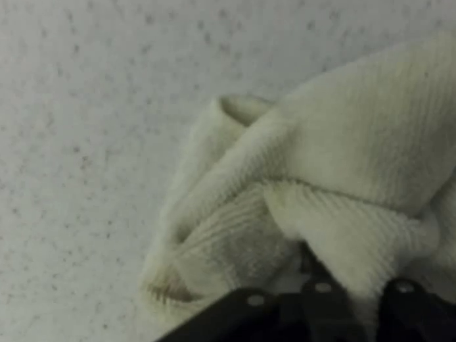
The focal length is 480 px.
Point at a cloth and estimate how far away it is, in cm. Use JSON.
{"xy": [334, 170], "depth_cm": 14.3}
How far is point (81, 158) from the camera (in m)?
0.163
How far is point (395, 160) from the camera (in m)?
0.138
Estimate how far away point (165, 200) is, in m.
0.170
